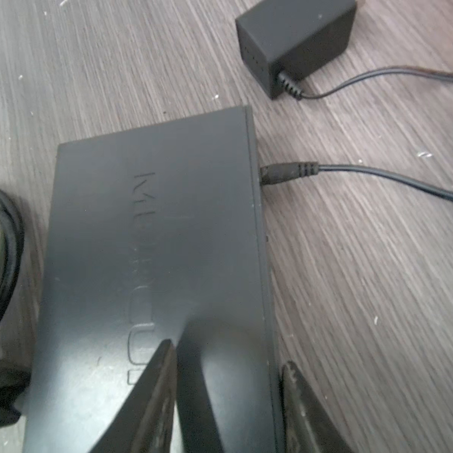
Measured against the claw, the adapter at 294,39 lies right.
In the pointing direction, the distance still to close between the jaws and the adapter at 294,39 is 8 cm.
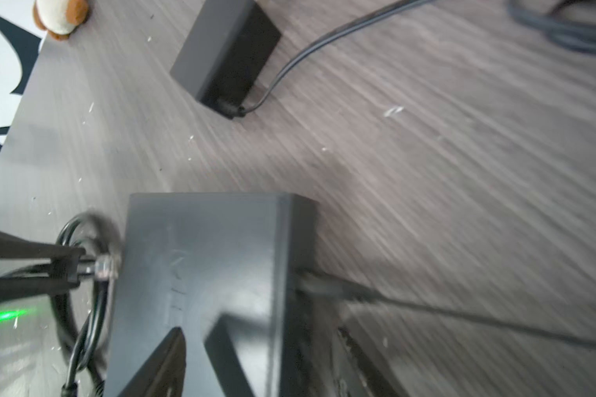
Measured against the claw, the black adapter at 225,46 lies left.
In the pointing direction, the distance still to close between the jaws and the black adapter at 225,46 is 7 cm.
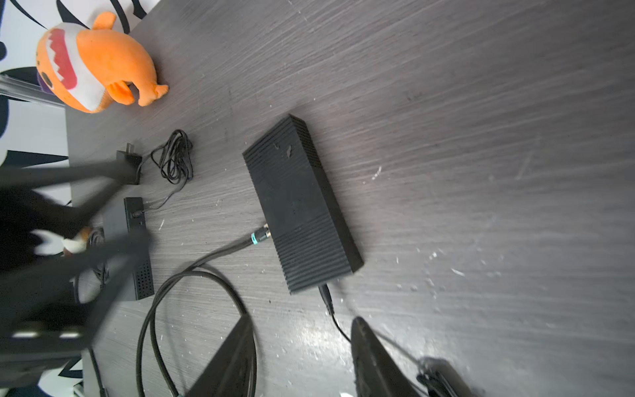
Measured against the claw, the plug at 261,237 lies left.
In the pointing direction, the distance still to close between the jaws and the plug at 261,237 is 13 cm.
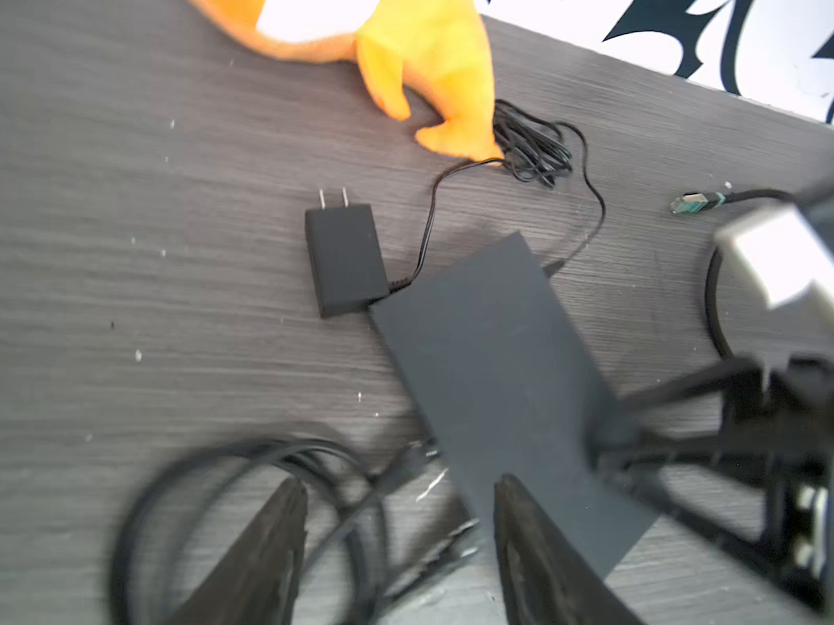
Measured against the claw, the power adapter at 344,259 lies left.
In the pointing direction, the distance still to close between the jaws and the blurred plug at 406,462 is 6 cm.
